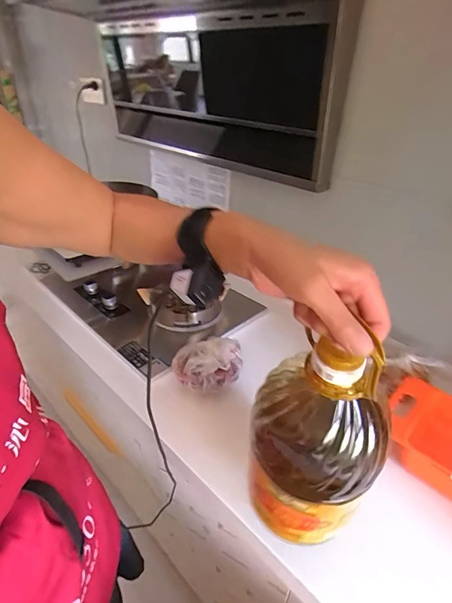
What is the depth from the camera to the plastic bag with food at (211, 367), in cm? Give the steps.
Opposite edges: (171, 364), (242, 364)
Physical size parallel to the image plane ≈ 15.7 cm
Size in pixels = 242 - 171 = 71 px
Focal length ≈ 360 px
Distance = focal length * physical size / size in pixels = 360 * 15.7 / 71 = 79.6 cm
